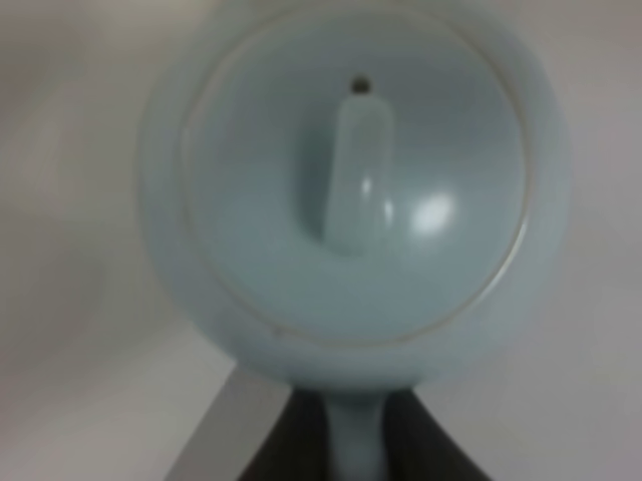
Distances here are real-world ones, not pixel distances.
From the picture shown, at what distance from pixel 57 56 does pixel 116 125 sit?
0.027 metres

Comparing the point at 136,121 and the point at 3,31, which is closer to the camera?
the point at 3,31

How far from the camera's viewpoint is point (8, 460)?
0.700ft

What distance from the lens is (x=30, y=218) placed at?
0.179 m

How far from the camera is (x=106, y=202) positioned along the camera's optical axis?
19.3cm

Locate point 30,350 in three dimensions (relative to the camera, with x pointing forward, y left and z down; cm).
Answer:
(20.4, 9.7, 3.6)

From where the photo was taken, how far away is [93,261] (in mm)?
200

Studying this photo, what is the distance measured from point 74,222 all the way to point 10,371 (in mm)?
58

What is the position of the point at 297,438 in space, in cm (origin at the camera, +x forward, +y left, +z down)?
(9.4, 0.4, 3.0)

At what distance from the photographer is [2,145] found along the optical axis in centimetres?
15.9

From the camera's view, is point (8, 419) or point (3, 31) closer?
point (3, 31)

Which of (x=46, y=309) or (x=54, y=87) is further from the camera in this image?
(x=46, y=309)

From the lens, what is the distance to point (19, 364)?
20.5 centimetres

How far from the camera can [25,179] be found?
170 mm

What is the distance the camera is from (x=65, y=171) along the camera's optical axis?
0.582ft

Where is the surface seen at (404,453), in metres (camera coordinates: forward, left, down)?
(0.090, -0.012, 0.031)

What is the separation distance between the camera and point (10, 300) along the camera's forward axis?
0.190m

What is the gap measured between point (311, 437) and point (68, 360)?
0.144 meters

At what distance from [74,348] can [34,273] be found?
0.033 m

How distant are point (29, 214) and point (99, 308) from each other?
4.4 centimetres

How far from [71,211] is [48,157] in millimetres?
21
